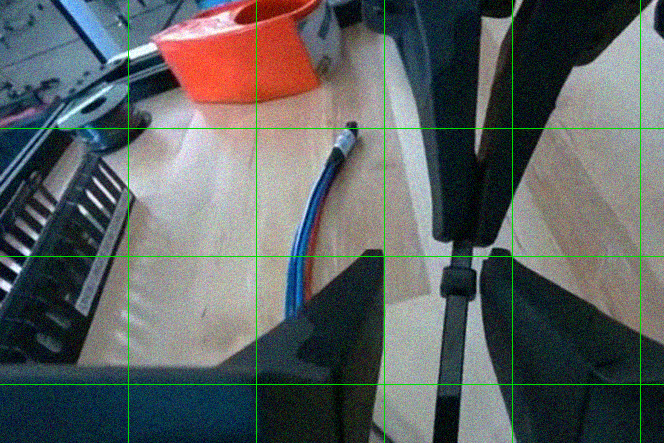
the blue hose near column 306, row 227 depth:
25.7 cm.
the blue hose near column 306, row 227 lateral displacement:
Left 5.8 cm.
